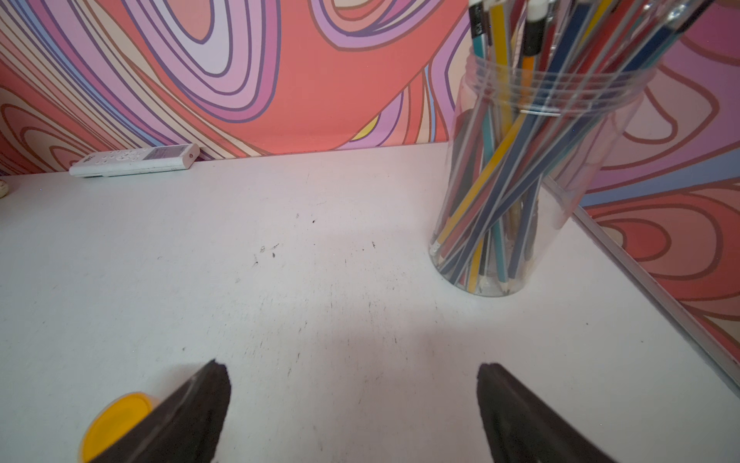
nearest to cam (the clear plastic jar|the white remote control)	clear plastic jar
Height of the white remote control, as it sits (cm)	1.8
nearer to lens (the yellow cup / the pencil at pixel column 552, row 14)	pencil
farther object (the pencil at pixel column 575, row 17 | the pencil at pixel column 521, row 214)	pencil at pixel column 521, row 214
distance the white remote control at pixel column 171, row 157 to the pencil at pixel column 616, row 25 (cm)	44.6
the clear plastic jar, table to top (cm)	14.7
